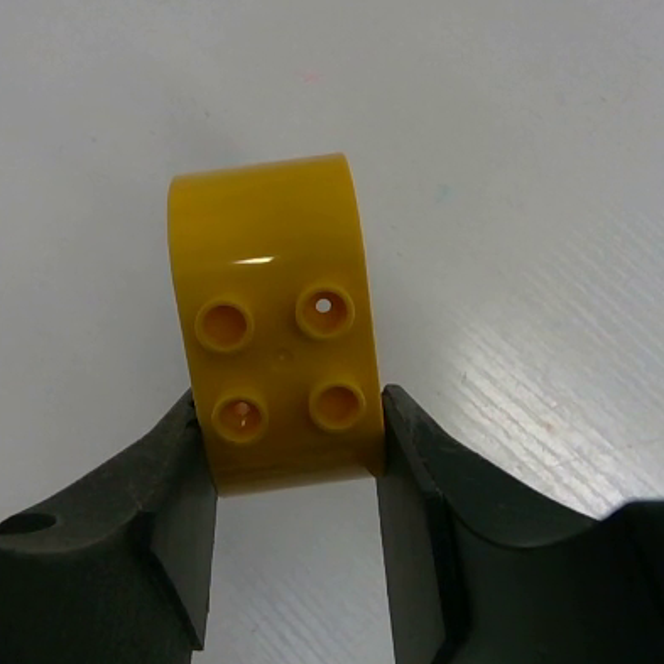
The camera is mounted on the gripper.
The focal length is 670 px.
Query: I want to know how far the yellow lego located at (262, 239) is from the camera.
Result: Approx. 11.1cm
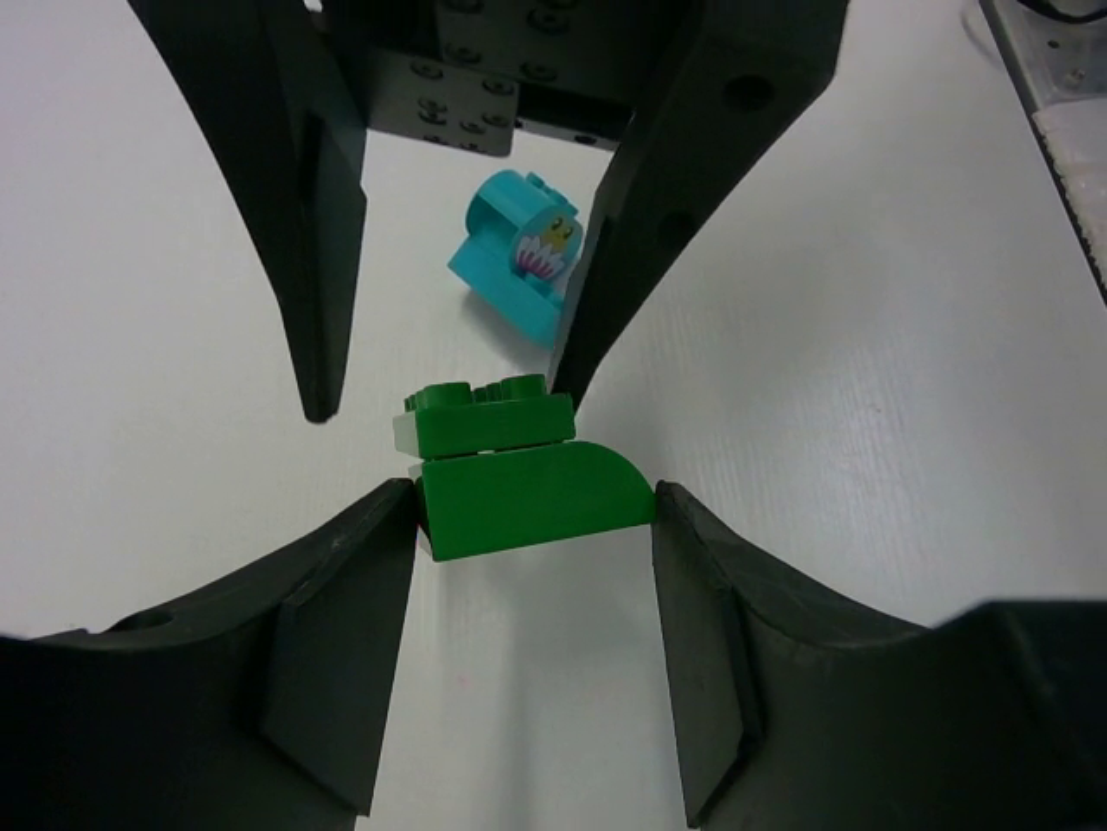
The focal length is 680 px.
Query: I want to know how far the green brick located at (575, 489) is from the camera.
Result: Approx. 13.9cm
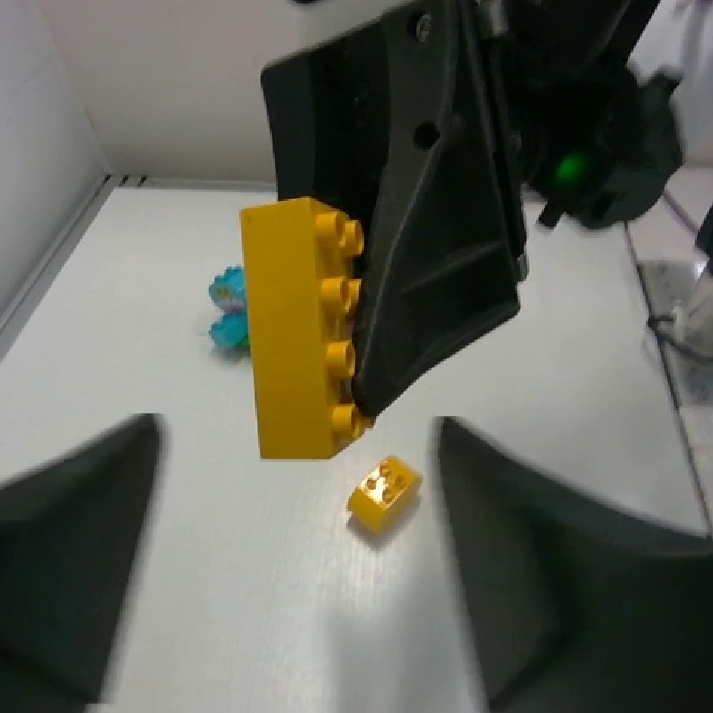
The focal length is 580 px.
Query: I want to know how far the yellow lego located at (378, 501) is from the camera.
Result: Approx. 46.5cm
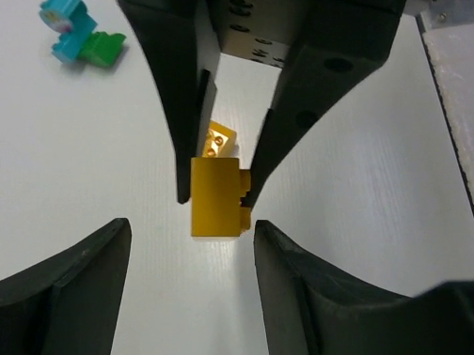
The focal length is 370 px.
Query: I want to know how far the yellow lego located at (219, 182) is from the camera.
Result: Approx. 14.6cm
